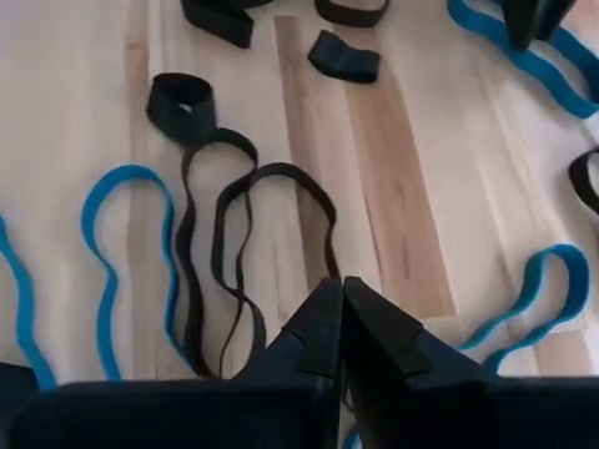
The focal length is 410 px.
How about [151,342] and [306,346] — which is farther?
[151,342]

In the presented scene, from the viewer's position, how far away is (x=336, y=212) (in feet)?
0.825

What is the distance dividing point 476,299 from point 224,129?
0.186 metres

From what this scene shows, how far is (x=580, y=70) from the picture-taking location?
0.325 meters

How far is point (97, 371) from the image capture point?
0.667 ft

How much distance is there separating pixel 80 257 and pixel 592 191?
13.00 inches

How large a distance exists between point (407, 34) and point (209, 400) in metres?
0.336

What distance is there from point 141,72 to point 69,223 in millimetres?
110

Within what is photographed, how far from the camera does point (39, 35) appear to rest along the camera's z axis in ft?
0.870

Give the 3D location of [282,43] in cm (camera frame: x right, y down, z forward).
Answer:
(-1.2, -13.1, 29.2)

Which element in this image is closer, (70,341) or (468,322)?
(70,341)

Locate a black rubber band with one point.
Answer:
(240, 271)

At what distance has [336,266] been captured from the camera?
23.9 cm

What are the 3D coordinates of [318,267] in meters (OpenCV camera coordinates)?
(0.012, 0.025, 0.239)

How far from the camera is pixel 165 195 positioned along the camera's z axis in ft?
0.783

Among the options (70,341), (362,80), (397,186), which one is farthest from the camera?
(362,80)

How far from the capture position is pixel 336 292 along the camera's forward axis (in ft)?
0.301

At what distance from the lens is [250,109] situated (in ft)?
0.883
